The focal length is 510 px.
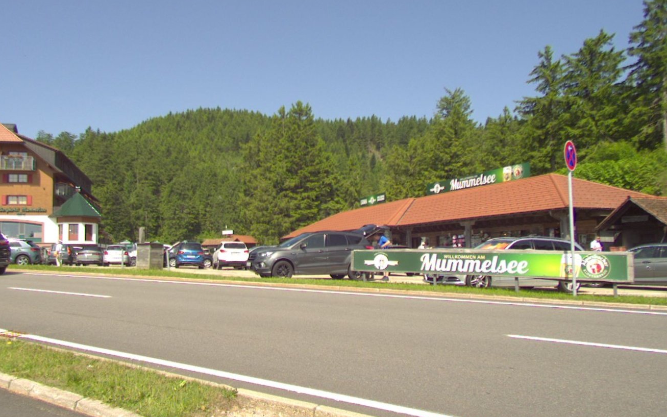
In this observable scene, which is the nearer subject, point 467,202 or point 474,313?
point 474,313

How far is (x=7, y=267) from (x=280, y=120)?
5682 centimetres

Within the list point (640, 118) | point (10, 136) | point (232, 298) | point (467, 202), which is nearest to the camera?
point (232, 298)

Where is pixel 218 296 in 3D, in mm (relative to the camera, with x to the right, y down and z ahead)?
(-2530, 1874, 10895)

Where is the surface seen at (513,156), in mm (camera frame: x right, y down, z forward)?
(26388, -7459, 80223)

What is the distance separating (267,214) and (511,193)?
35.0 metres

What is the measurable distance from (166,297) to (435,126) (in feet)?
209

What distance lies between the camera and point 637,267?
1064 cm

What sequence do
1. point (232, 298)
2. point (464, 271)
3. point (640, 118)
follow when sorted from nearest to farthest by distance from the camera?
point (232, 298)
point (464, 271)
point (640, 118)

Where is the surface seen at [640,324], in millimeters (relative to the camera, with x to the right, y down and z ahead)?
(4322, 1617, 7857)

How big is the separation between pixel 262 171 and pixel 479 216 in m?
45.4

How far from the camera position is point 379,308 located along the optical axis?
9.32m

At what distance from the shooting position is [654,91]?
189 ft

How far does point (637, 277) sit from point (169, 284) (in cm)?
1095

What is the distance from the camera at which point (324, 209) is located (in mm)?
69512

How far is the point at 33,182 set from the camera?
6388cm

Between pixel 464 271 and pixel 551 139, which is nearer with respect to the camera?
pixel 464 271

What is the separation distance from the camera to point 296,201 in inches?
2689

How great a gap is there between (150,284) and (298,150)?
2123 inches

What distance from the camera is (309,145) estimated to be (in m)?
76.4

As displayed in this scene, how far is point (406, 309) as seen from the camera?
9.35 metres

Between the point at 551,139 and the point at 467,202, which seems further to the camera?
the point at 551,139

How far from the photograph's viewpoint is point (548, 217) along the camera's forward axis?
100 feet
